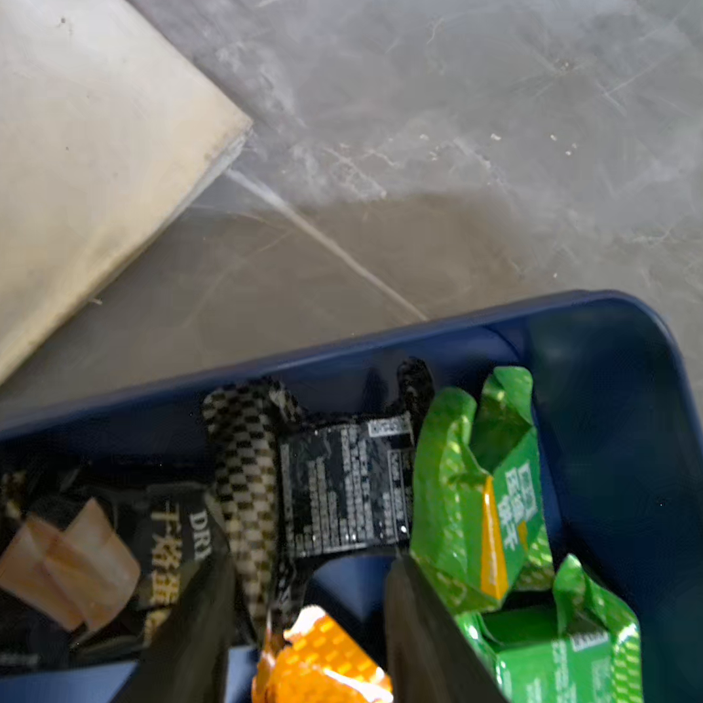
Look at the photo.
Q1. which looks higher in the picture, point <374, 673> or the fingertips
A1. the fingertips

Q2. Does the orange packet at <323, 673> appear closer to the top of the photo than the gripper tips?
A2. no

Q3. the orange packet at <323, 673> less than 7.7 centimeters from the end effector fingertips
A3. yes

